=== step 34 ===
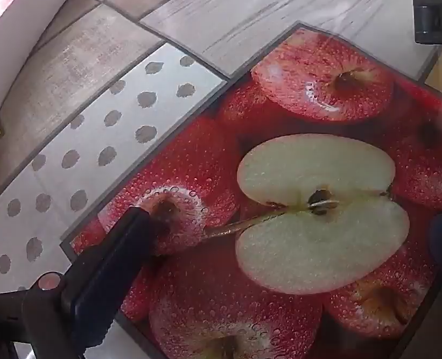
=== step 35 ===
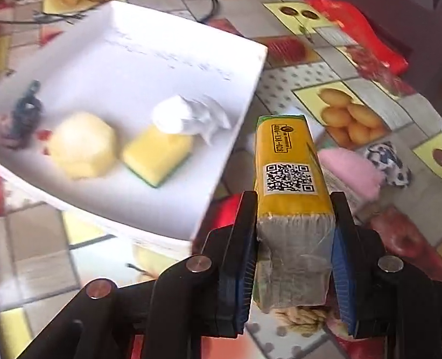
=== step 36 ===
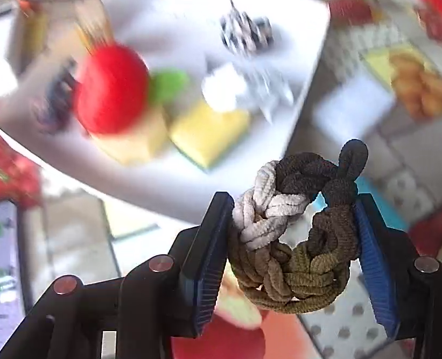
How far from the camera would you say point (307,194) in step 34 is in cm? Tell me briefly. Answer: Roughly 11.7 centimetres.
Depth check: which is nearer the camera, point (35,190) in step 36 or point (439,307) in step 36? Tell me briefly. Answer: Should be point (439,307) in step 36.
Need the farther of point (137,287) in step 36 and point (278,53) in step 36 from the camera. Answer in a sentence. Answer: Point (278,53) in step 36 sits farther back.
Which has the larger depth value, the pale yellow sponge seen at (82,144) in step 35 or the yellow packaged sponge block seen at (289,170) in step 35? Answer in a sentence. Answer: My answer is the pale yellow sponge.
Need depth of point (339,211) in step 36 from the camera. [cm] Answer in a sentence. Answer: It's 10.8 centimetres away.
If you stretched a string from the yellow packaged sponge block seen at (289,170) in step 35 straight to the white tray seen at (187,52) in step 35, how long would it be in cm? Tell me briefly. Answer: Straight line: 37.0 centimetres.
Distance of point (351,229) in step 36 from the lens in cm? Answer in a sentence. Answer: That's 10.4 centimetres.
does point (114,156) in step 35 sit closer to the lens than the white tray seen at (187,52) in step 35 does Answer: yes
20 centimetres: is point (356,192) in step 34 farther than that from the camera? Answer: no
